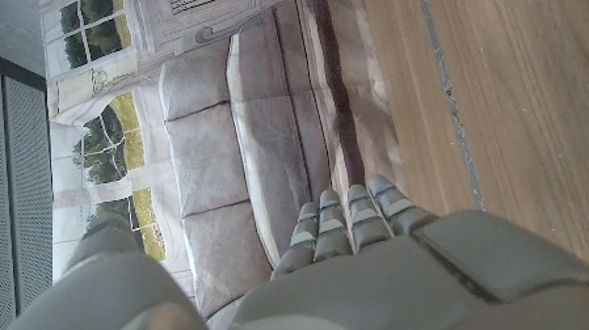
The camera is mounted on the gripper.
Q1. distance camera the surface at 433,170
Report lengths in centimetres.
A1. 42.0cm

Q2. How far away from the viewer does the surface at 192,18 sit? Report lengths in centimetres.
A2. 74.6cm

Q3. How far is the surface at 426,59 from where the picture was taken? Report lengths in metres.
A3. 0.375m

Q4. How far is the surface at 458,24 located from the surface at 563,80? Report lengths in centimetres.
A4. 13.3cm

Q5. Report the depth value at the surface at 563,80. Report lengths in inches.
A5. 7.0in

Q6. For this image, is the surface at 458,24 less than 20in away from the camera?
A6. yes

